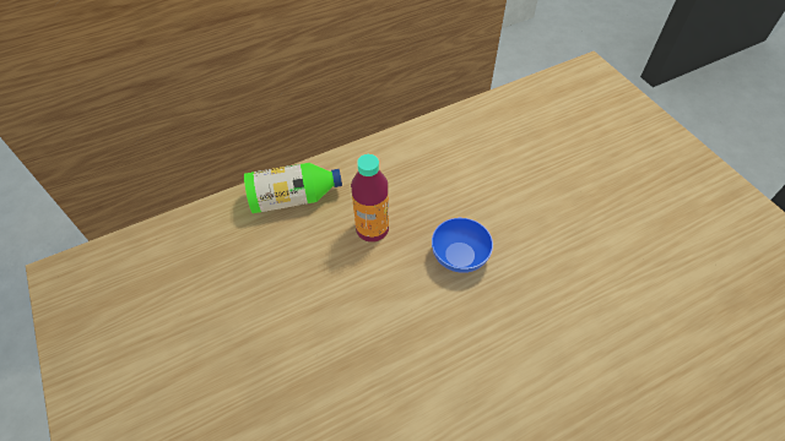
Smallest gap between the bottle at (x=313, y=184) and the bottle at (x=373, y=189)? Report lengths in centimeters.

Around 5.5 cm

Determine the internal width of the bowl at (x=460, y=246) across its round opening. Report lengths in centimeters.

Around 8.9 cm

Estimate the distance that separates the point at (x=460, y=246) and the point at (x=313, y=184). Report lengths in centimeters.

Around 25.4 cm

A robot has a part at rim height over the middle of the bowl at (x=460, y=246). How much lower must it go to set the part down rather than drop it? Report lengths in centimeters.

Around 3.5 cm

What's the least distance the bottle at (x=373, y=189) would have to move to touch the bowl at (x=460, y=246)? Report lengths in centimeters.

Around 7.5 cm

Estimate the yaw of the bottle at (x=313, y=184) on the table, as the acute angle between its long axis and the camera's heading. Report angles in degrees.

Around 78 degrees

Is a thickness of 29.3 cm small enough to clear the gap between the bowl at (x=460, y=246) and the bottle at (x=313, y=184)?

No

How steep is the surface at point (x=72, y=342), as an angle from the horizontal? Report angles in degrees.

Around 0 degrees

